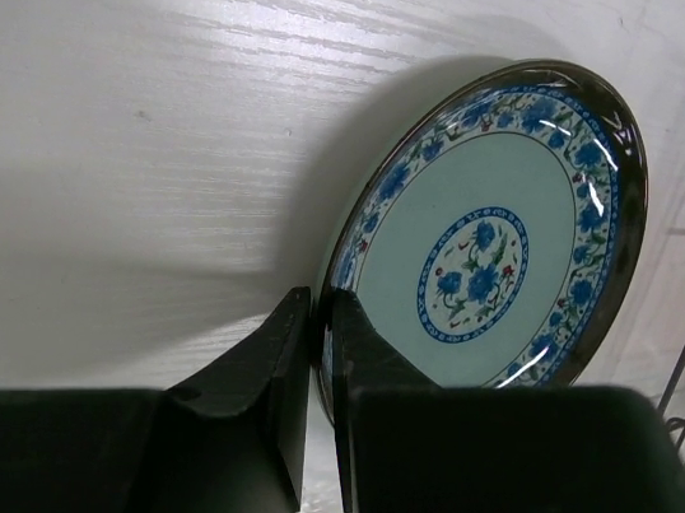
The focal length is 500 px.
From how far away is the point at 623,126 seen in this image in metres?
0.177

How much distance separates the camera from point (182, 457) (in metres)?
0.042

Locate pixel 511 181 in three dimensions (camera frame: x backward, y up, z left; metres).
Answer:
(-0.169, 0.026, -0.057)

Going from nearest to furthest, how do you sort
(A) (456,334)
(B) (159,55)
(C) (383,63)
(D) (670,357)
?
(B) (159,55)
(C) (383,63)
(A) (456,334)
(D) (670,357)

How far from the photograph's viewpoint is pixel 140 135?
0.370ft

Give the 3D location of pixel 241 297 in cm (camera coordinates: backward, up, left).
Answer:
(-14.1, -1.1, 2.9)

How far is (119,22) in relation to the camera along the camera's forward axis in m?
0.102

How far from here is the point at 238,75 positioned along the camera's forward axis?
118 millimetres

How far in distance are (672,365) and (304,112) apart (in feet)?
0.989

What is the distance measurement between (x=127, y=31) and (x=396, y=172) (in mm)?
75

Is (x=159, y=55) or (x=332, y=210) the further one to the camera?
(x=332, y=210)

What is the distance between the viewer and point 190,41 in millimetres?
110

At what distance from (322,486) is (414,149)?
13.0cm

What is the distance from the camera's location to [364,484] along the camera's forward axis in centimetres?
3.0

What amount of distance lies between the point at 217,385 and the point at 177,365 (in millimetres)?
68

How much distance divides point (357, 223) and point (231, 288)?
3.9 centimetres

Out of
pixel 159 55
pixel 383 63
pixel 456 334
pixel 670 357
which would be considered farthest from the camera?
pixel 670 357

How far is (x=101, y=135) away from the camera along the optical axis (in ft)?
0.357

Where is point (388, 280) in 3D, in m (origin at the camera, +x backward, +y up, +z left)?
(-0.161, -0.008, -0.015)

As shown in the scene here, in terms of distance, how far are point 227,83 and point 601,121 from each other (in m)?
0.130

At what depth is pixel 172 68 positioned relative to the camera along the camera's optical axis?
11.0 cm

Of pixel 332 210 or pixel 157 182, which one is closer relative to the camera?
pixel 157 182
